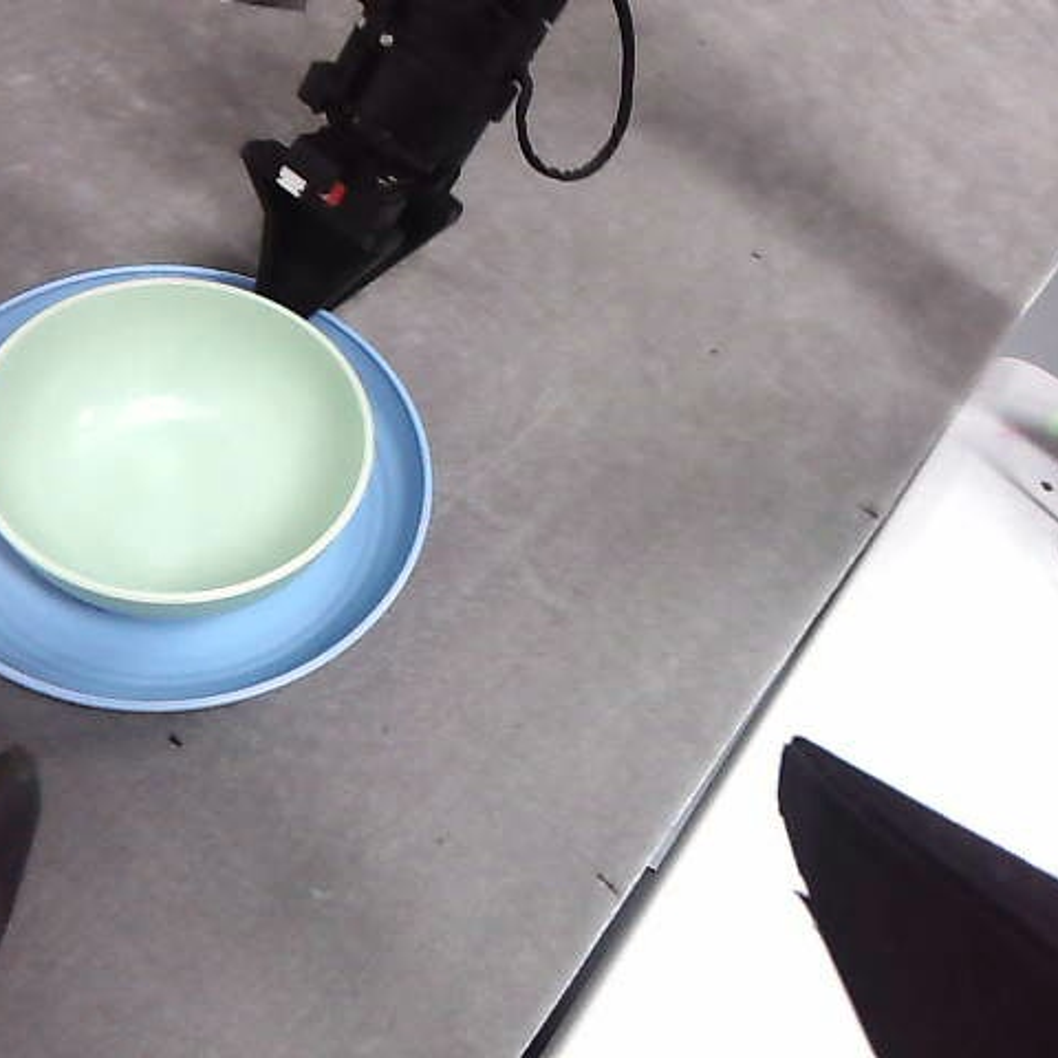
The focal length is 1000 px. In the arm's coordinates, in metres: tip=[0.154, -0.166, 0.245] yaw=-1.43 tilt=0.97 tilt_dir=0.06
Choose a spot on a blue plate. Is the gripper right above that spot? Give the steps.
Blue plate: at (47, 640)
Where the gripper would land: (331, 1050)
Gap right in the picture ≈ -0.106 m
Gap up in the picture ≈ 0.126 m
Picture right, in the arm's axes = (cos(yaw), sin(yaw)) = (cos(-1.43), sin(-1.43)) = (0.140, -0.990)
Picture up, in the arm's axes = (-sin(yaw), cos(yaw)) = (0.990, 0.140)
Move = gap right * picture right + gap up * picture up = -0.106 * (0.140, -0.990) + 0.126 * (0.990, 0.140) = (0.110, 0.123) m
Goal = tip + move = (0.154, -0.166) + (0.110, 0.123) = (0.264, -0.043) m
Length of the move = sqrt(0.110^2 + 0.123^2) = 0.165 m
Lined up (within 0.02 m)? 0.165 >= 0.02, so no
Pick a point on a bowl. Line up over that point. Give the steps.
Bowl: at (168, 430)
Where the gripper would land: (331, 1050)
Gap right in the picture ≈ -0.077 m
Gap up in the picture ≈ 0.220 m
Picture right, in the arm's axes = (cos(yaw), sin(yaw)) = (cos(-1.43), sin(-1.43)) = (0.140, -0.990)
Picture up, in the arm's axes = (-sin(yaw), cos(yaw)) = (0.990, 0.140)
Move = gap right * picture right + gap up * picture up = -0.077 * (0.140, -0.990) + 0.220 * (0.990, 0.140) = (0.207, 0.107) m
Goal = tip + move = (0.154, -0.166) + (0.207, 0.107) = (0.361, -0.059) m
Length of the move = sqrt(0.207^2 + 0.107^2) = 0.233 m
Lined up before the move (within 0.02 m)? 0.233 >= 0.02, so no
